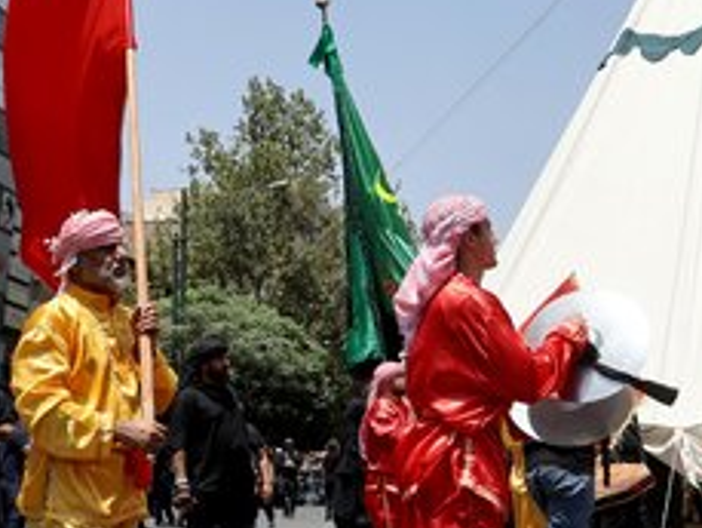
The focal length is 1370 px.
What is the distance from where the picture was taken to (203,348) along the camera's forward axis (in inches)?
336

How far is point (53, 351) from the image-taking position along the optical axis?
430cm

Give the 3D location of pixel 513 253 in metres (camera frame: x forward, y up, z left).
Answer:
(14.44, 0.11, -1.72)

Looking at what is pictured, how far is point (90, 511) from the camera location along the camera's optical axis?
4266mm

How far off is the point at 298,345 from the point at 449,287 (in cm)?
3395

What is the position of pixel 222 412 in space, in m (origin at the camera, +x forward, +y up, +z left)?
(8.34, -0.87, 0.74)

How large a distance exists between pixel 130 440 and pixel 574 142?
445 inches

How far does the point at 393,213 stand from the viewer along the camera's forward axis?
1339 centimetres

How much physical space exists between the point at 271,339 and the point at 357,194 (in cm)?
2381

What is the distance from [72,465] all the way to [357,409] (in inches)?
228

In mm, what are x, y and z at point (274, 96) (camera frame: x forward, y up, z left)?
(41276, 4986, 2230)

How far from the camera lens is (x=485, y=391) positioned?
4118 millimetres

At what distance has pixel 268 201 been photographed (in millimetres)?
40370

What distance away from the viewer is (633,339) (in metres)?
5.63

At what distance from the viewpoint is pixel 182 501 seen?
8.23 meters

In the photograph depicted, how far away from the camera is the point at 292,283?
1592 inches

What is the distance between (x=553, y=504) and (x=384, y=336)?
636 cm

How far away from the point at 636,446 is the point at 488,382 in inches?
314
